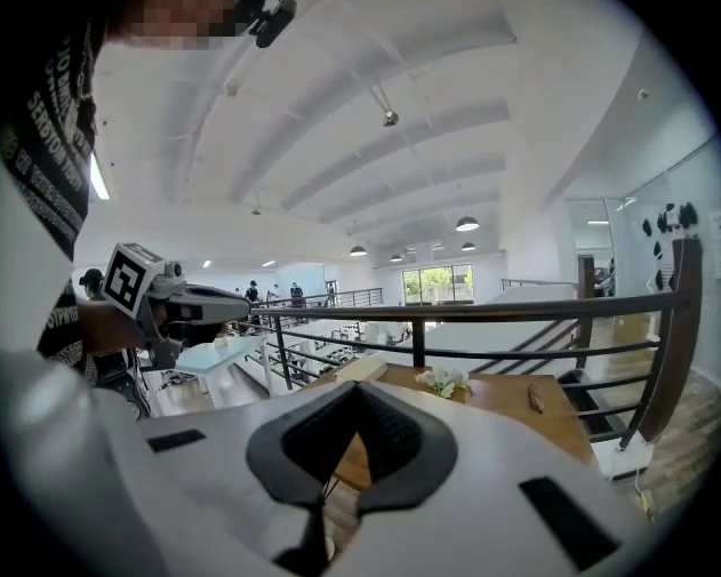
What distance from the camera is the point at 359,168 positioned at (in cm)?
317.4

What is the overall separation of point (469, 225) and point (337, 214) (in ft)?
12.342

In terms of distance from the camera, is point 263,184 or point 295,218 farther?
point 295,218

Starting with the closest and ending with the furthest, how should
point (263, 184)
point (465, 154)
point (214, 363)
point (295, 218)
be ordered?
point (214, 363) → point (465, 154) → point (263, 184) → point (295, 218)

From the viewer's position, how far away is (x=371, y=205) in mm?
4678

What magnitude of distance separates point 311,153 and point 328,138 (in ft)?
1.607

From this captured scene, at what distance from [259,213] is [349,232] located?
11.102 feet

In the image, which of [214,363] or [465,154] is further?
[465,154]

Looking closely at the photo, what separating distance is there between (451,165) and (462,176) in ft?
1.263

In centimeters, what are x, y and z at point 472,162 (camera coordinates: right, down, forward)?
(257.0, -291.7, 306.0)

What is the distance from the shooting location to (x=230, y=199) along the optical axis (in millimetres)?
3407

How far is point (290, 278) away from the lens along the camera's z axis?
5.827 m

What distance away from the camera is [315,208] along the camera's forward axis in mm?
4948

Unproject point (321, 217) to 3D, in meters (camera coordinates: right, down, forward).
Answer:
(-1.294, -2.367, 5.457)

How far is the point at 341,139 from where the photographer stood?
2.561 m

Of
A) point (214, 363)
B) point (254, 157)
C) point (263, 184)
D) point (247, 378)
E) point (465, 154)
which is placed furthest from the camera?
point (263, 184)

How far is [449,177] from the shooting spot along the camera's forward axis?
3.529 metres

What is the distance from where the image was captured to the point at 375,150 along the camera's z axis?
2.905 m

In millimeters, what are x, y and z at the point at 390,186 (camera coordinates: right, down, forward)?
(794, -2740, 4230)

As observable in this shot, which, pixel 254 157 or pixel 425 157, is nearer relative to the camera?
pixel 254 157

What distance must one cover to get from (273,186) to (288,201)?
0.806m

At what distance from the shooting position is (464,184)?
12.344 feet

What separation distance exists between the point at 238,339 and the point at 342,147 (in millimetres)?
3564
